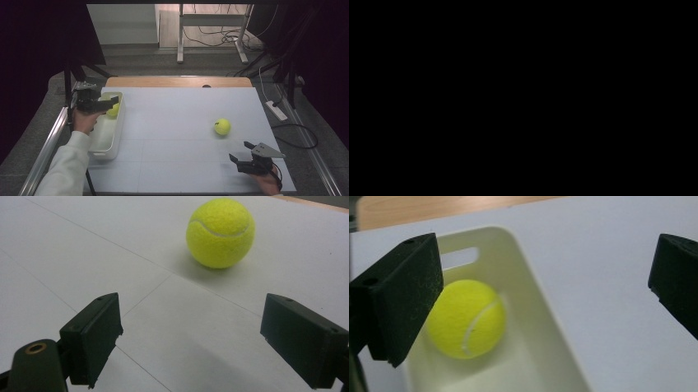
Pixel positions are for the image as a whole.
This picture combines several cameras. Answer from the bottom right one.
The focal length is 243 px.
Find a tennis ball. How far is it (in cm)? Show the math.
Position in the image: (466, 319)
Edge pixels: (450, 355), (486, 284)
Span in pixels = √((486 − 450)² + (355 − 284)²) = 80 px
Physical span ≈ 6.6 cm
Distance from the camera = focal length × physical span / span in pixels = 243 × 6.6 / 80 = 20.0 cm
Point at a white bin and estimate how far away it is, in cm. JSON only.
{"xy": [557, 354], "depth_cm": 17.3}
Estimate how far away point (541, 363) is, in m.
0.221
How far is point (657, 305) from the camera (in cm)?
28.6
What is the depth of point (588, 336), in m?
0.254
